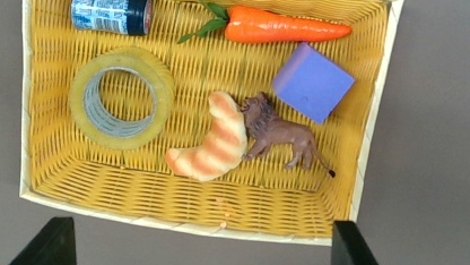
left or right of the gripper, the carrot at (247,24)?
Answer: Right.
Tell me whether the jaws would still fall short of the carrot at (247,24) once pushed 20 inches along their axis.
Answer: No.
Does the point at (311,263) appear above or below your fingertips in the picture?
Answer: Below.
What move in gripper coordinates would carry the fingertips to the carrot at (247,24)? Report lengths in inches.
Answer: 1.0 inches right, then 2.9 inches up, then 12.9 inches forward.
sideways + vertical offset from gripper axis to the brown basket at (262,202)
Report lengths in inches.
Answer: 1.8 inches right, then 5.6 inches down.
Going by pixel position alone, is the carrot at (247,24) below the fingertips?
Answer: No.
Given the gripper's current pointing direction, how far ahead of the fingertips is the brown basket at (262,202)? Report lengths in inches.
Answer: 14.0 inches.
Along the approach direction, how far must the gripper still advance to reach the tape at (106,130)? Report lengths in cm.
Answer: 33.3 centimetres.
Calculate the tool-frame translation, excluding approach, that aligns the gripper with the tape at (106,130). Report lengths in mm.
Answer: 134 millimetres left, then 47 millimetres down.
